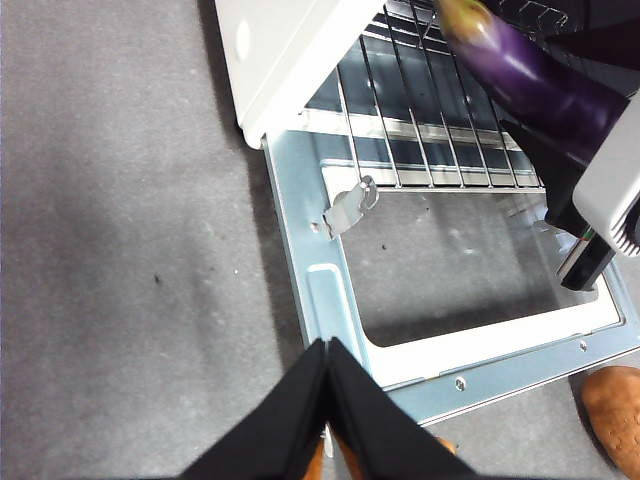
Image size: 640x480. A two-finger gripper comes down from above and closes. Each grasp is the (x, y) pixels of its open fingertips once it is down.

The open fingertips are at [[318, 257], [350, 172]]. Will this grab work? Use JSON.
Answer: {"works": true}

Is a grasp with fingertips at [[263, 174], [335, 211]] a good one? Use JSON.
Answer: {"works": false, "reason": "finger_hits_object"}

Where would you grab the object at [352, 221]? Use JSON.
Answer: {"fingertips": [[306, 196], [373, 225]]}

